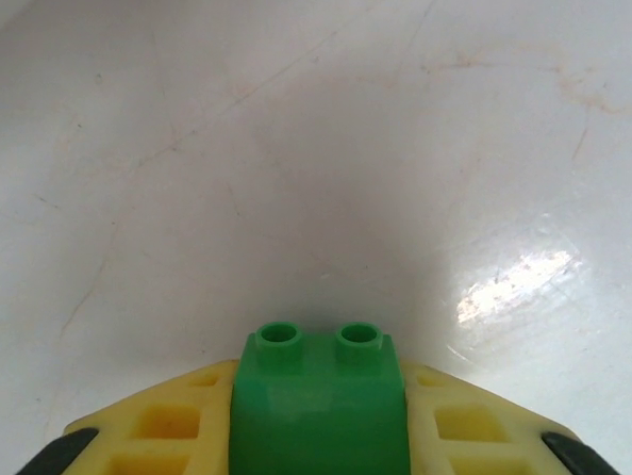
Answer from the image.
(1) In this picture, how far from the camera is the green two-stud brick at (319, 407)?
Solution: About 68 millimeters
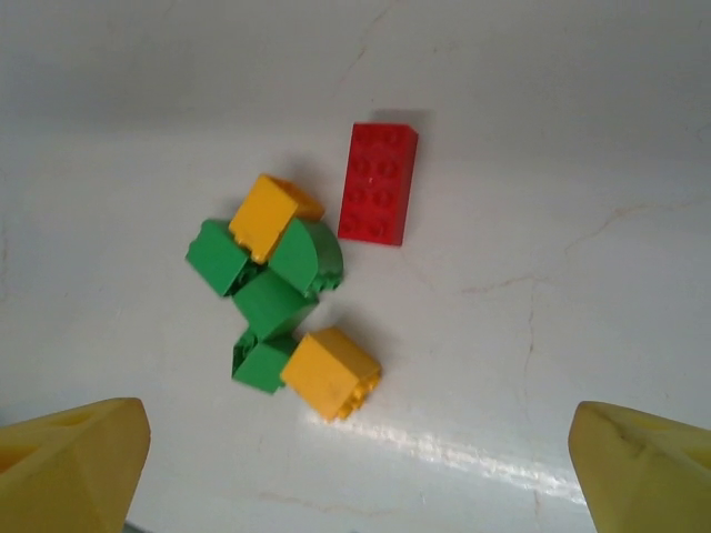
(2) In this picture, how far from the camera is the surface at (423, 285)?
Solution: About 240 millimeters
